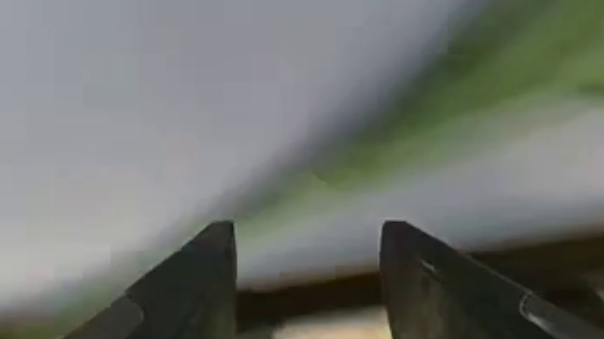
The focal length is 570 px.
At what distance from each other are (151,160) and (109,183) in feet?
0.042

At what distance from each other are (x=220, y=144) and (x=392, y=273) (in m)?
0.062

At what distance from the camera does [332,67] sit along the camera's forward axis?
13.9cm

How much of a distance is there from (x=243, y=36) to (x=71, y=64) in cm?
4.0

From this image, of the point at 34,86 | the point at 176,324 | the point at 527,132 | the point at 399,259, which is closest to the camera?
the point at 176,324

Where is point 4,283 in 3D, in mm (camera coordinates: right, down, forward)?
(-84, 32, 155)

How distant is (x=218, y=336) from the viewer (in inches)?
3.35

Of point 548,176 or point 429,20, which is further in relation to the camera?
point 548,176

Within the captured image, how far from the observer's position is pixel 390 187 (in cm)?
16.2

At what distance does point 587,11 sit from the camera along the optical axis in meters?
0.145

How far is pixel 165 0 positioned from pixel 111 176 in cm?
4.8

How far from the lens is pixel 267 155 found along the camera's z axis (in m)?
0.150

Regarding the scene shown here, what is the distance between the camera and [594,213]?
0.185 m

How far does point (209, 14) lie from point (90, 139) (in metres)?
0.043

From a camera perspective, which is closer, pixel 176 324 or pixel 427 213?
pixel 176 324

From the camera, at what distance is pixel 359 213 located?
0.543ft

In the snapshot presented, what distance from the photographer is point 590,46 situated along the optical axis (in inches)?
5.94

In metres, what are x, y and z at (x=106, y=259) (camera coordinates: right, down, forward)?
(-0.056, 0.025, 0.158)

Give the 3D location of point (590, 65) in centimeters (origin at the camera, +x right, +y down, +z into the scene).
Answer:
(7.5, -2.7, 15.4)

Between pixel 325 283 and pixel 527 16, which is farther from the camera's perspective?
pixel 325 283

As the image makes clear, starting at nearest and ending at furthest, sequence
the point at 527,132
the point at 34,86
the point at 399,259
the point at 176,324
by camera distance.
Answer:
1. the point at 176,324
2. the point at 399,259
3. the point at 34,86
4. the point at 527,132

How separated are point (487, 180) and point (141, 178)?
0.319 ft

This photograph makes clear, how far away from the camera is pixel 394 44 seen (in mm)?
140
